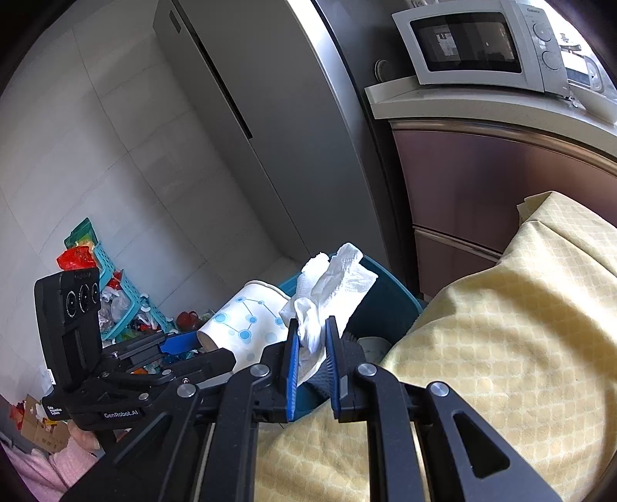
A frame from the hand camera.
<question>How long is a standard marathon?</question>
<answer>About 42.2 kilometres</answer>
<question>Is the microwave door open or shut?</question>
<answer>The microwave door is shut.</answer>
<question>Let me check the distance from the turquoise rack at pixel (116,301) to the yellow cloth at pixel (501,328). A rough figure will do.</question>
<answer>1.27 m</answer>
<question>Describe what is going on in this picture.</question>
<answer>A black gripper holds a crumpled white tissue over a blue-green bin in a kitchen, with a patterned paper cup, a yellow cloth, a grey fridge and a microwave around it.</answer>
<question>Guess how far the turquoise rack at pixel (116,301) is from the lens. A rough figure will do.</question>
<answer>0.83 m</answer>
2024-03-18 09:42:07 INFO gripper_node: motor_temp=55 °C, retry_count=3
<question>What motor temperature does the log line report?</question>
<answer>The log line reports a motor temperature of 55 °C.</answer>
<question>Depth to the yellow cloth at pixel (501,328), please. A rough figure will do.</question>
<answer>0.12 m</answer>
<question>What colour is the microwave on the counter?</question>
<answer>The microwave is white with a dark door window.</answer>
